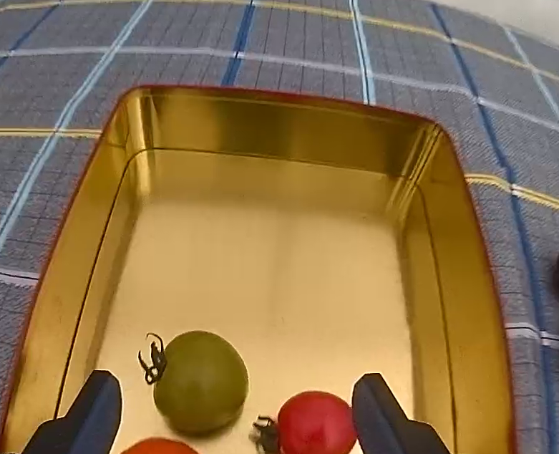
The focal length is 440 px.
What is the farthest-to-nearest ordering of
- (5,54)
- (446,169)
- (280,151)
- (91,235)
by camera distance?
(5,54)
(280,151)
(446,169)
(91,235)

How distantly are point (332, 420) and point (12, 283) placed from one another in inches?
6.55

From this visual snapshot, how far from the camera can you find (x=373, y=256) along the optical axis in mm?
229

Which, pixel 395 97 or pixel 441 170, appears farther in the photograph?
pixel 395 97

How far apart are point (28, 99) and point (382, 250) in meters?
0.27

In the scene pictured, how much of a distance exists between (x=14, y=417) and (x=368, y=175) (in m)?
0.22

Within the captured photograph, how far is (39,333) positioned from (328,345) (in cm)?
12.4

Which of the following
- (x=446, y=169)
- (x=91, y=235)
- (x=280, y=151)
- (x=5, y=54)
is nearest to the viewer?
(x=91, y=235)

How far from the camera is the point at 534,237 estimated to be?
0.839ft

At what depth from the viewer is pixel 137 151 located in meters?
0.24

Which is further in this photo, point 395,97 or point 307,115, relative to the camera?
point 395,97

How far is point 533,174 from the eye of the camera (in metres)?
0.29

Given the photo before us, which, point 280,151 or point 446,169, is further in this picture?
point 280,151

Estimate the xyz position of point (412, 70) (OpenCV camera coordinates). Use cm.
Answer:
(11.7, -13.7, 35.5)

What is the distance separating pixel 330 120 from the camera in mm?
235

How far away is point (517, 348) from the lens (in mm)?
196

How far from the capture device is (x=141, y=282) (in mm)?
202

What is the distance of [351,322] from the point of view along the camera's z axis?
204 mm

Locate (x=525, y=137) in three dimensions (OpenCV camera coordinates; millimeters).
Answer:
(208, -78, 324)

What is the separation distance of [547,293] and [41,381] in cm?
26.9

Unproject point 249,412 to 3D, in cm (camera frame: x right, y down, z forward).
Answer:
(-1.2, 7.7, 17.2)

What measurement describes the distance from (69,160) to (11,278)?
0.283 ft

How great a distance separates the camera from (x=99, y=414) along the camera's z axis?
8.9 cm
